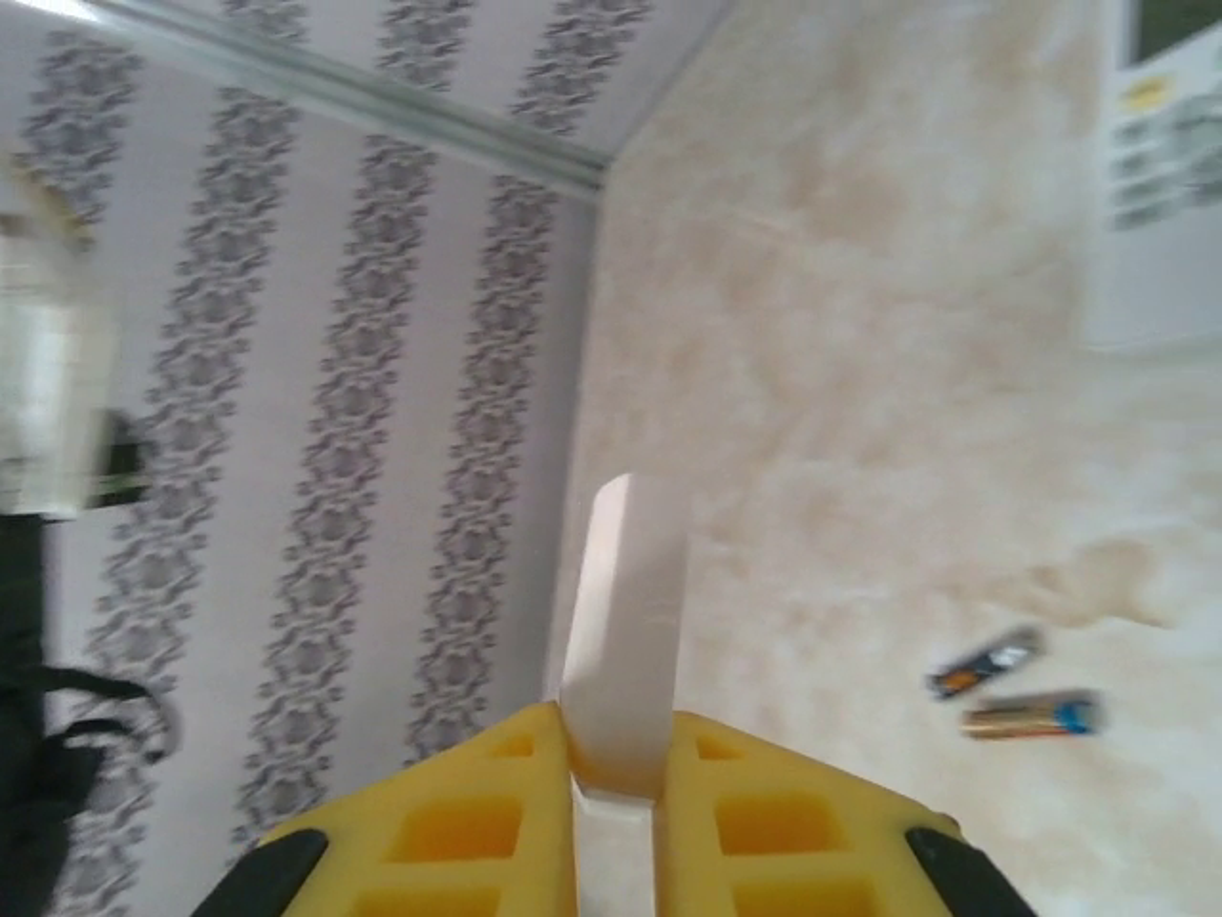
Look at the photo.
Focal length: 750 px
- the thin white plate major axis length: 4.1 centimetres
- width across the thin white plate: 1.3 centimetres
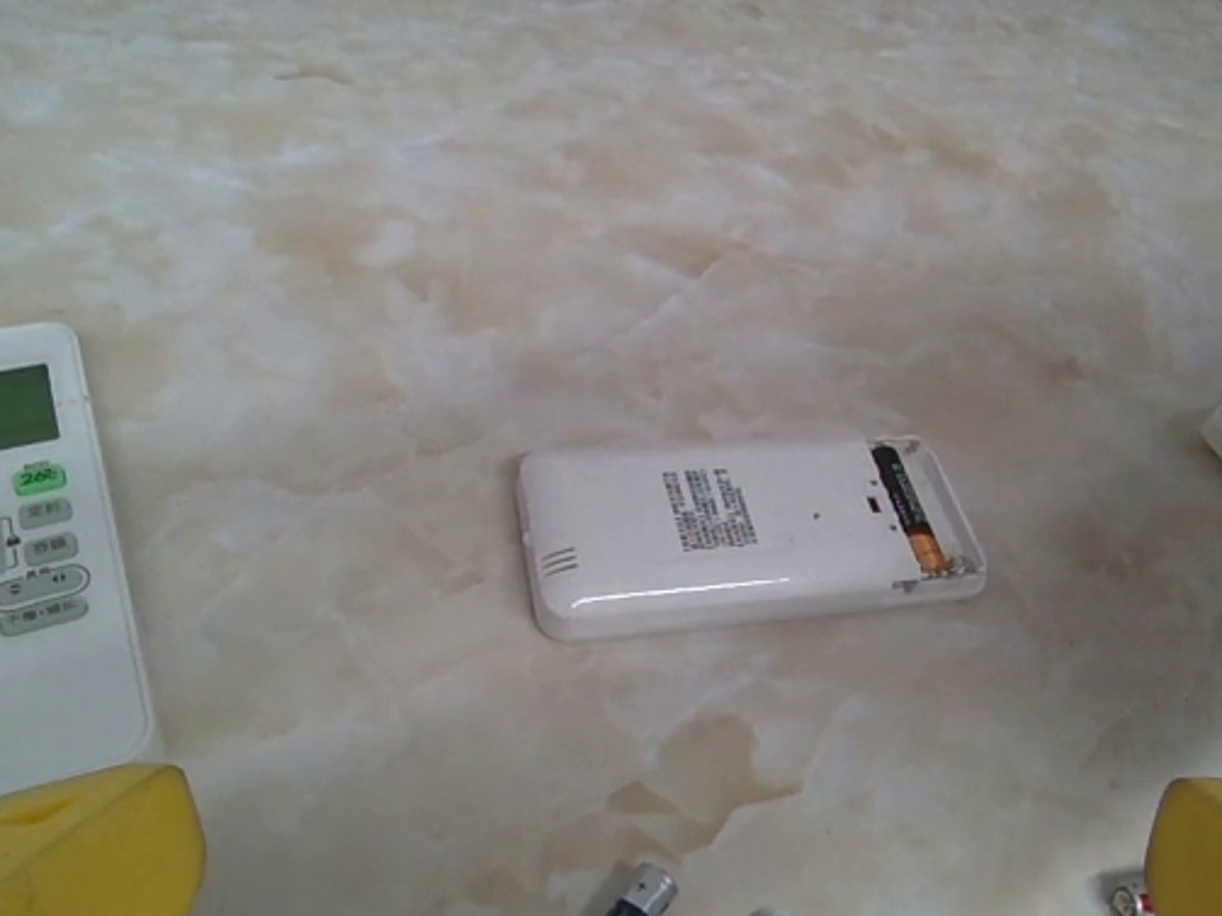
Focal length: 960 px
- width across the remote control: 5.1 centimetres
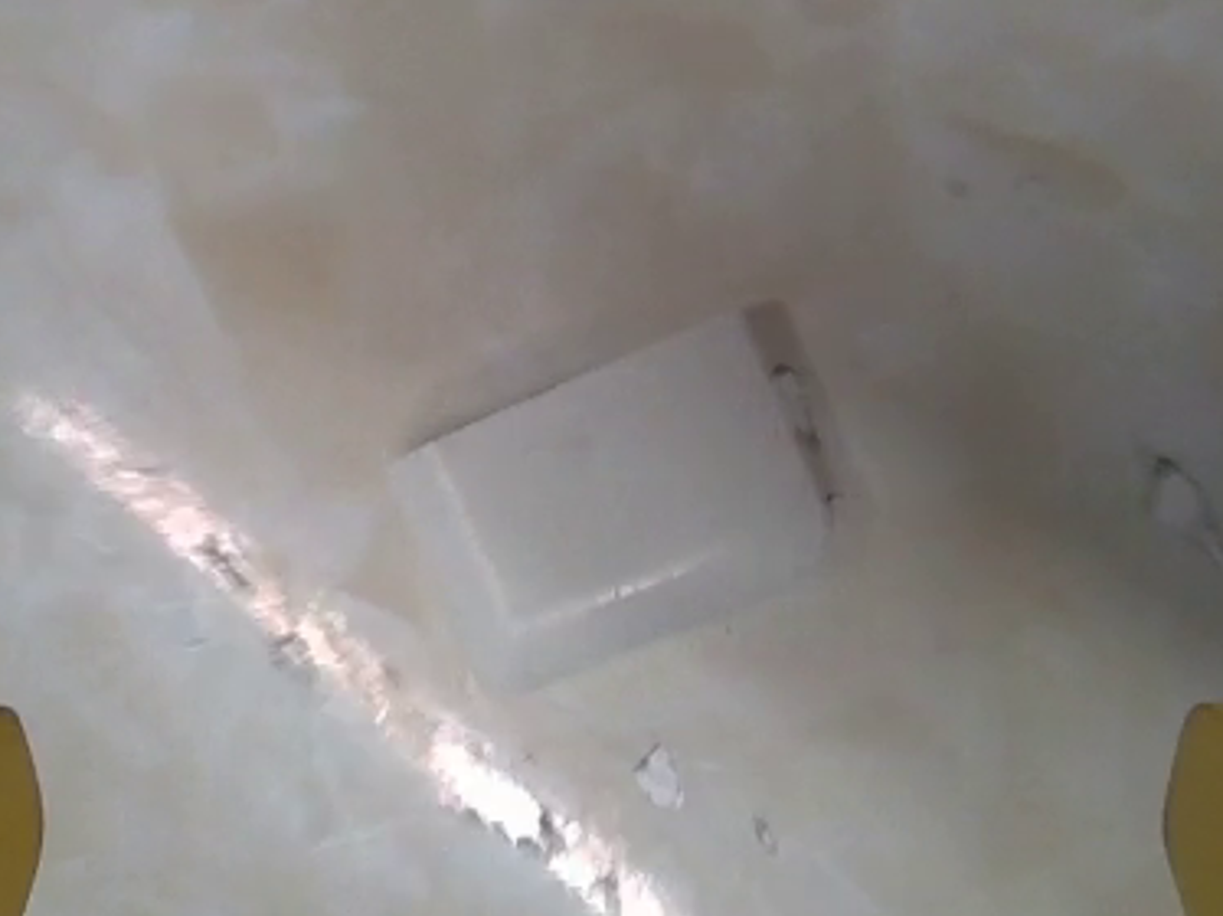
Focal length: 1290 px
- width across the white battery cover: 3.8 centimetres
